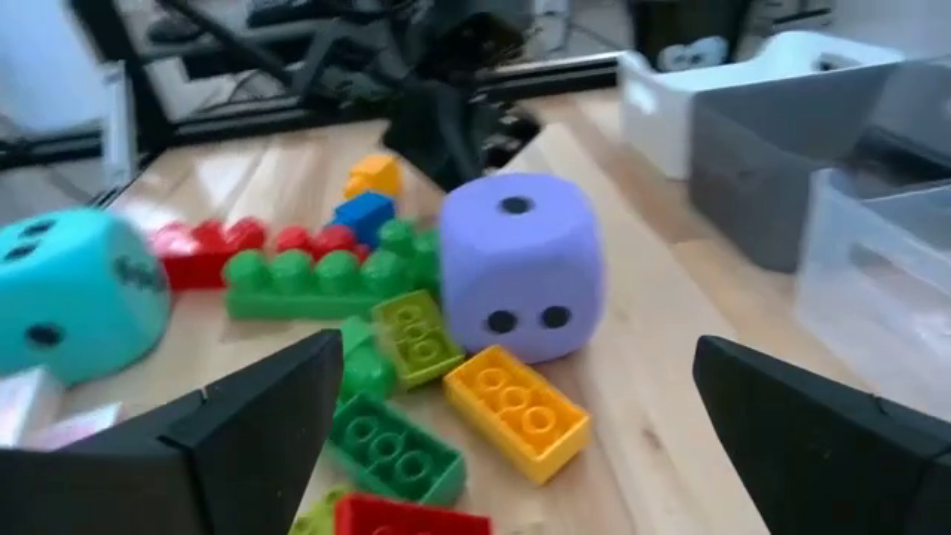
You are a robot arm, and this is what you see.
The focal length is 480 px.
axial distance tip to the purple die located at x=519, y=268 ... 0.122 m
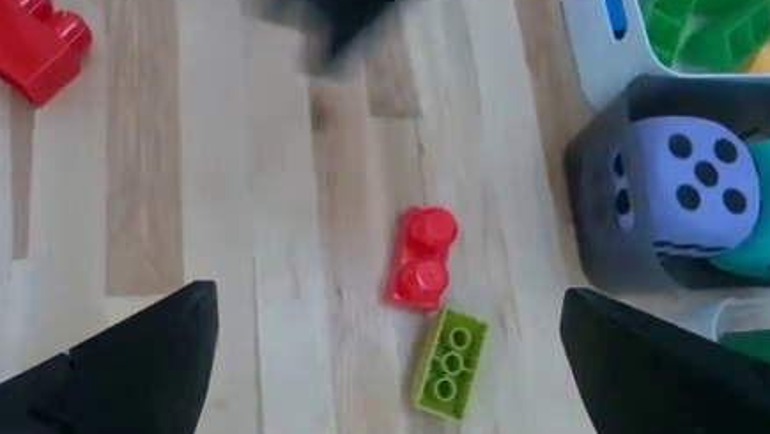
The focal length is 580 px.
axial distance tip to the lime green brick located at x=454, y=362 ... 0.207 m
